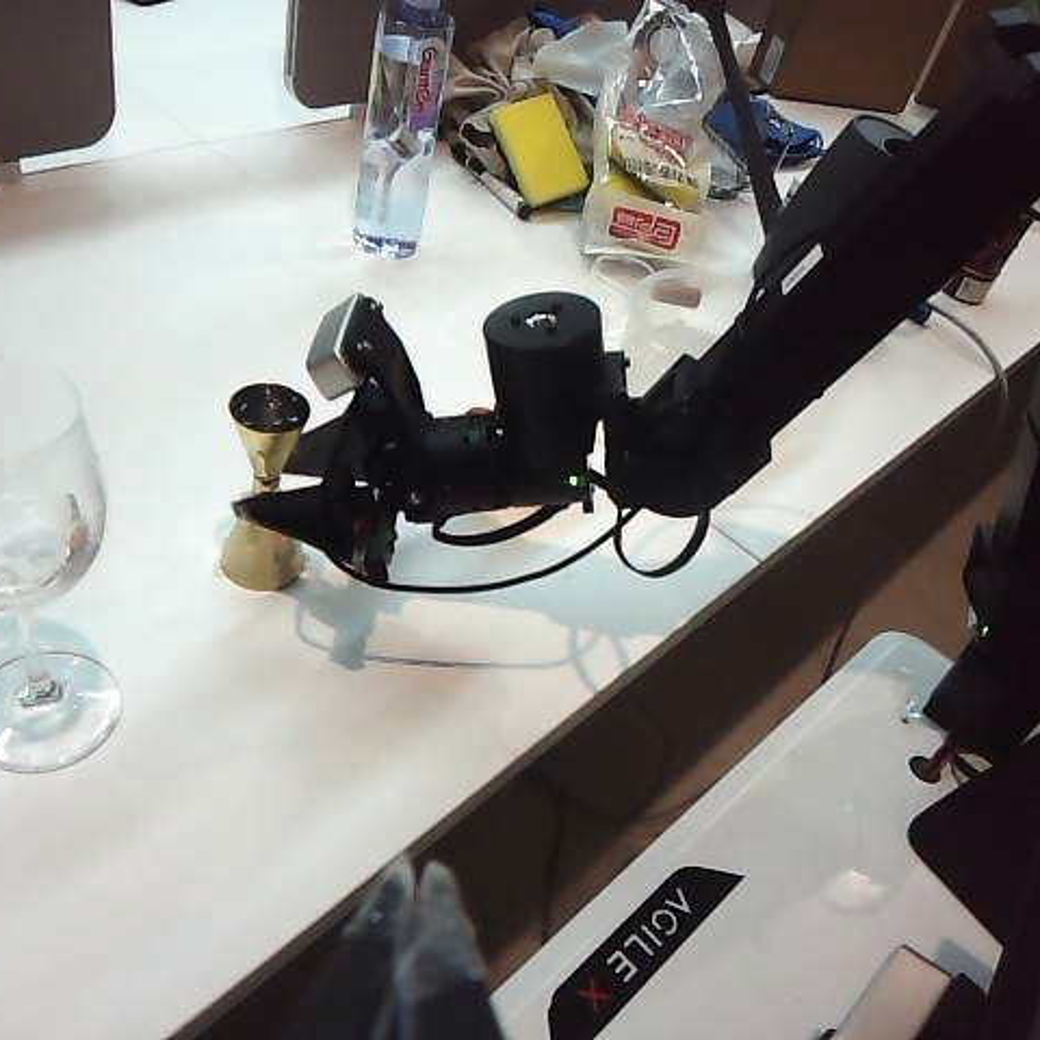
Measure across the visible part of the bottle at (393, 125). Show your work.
True size: about 6.3 cm
Endpoints: (364, 121), (437, 132)
Size in pixels = sqrt((437 - 364)^2 + (132 - 121)^2) = 74 px
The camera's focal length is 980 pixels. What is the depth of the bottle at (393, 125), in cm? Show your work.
Distance = focal length * true size / size in pixels = 980 * 6.3 / 74 = 83.4 cm
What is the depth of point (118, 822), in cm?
48.2
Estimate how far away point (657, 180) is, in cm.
95.5
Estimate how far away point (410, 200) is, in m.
0.886
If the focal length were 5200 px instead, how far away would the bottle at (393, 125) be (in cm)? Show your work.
Distance = focal length * true size / size in pixels = 5200 * 6.3 / 74 = 442.7 cm
